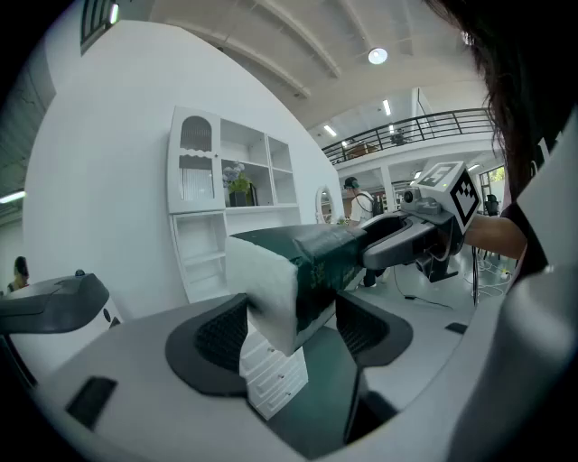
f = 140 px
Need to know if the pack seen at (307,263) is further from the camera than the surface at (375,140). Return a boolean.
false
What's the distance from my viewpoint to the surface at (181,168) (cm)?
56.8 cm
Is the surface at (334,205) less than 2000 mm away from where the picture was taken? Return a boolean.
false
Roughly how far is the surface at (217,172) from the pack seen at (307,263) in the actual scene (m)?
0.853 m
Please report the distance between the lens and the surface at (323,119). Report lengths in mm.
3939 mm
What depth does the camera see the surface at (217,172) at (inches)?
28.0 in
